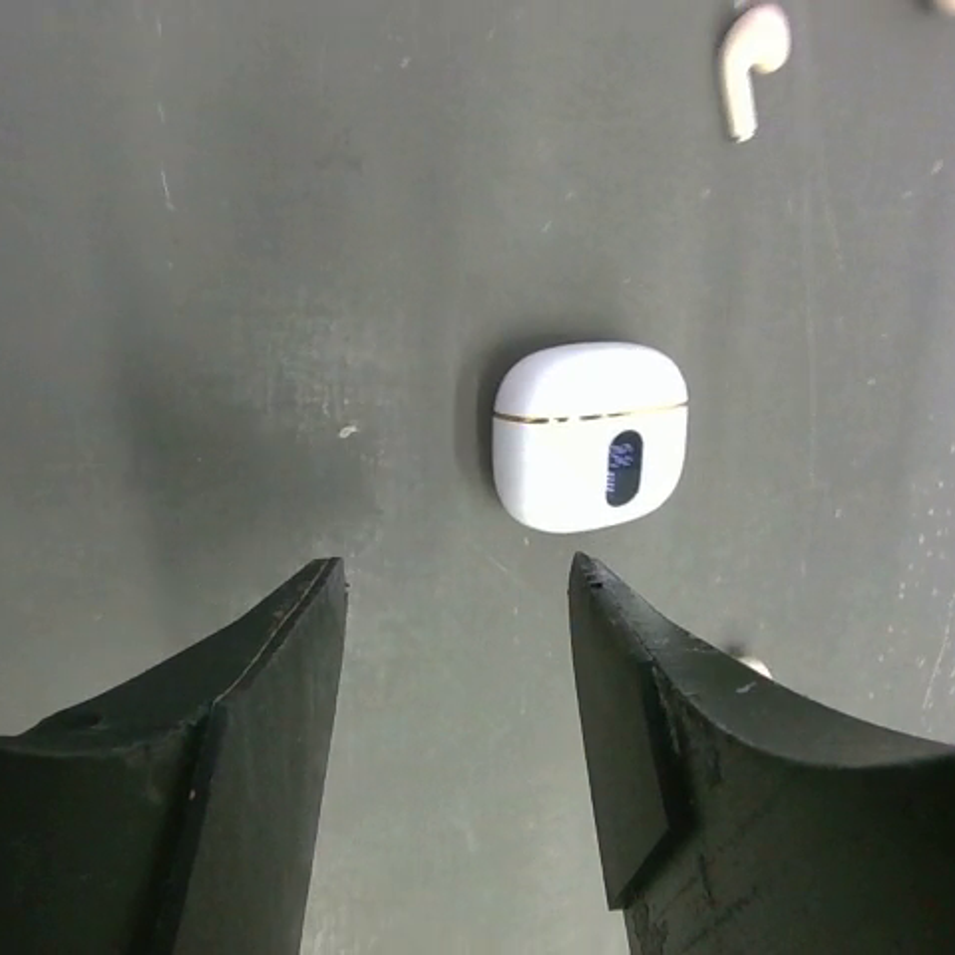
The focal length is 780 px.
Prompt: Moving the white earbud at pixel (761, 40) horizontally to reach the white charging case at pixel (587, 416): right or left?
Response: Left.

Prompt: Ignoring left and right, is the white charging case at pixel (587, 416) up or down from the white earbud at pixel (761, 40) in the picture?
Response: Down.

